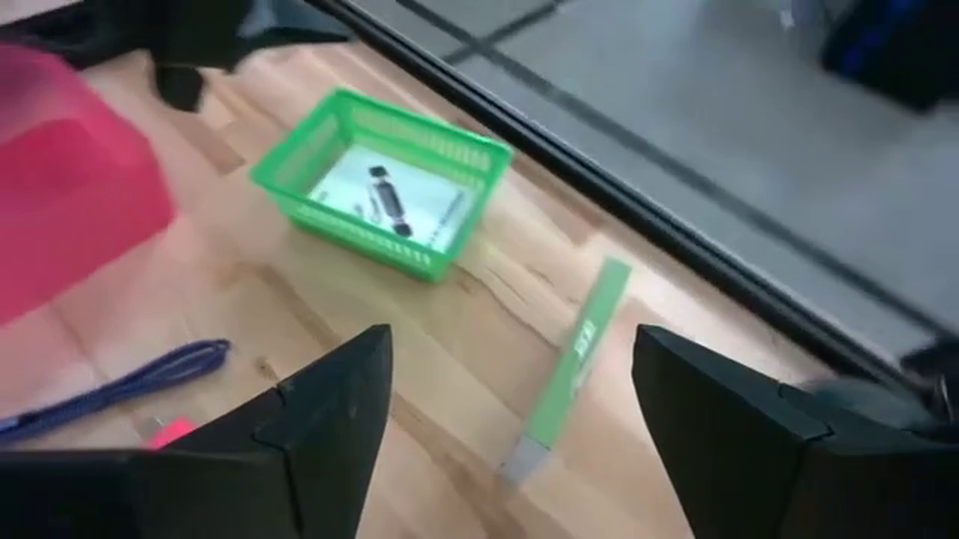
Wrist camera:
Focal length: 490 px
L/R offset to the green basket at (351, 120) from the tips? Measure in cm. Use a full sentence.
To line the gripper up with the green basket at (351, 120), it needs to move 11.2 cm to the left.
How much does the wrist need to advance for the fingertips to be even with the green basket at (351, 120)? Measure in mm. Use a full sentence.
The forward distance from the fingertips along the gripper's pointing direction to the green basket at (351, 120) is 314 mm.
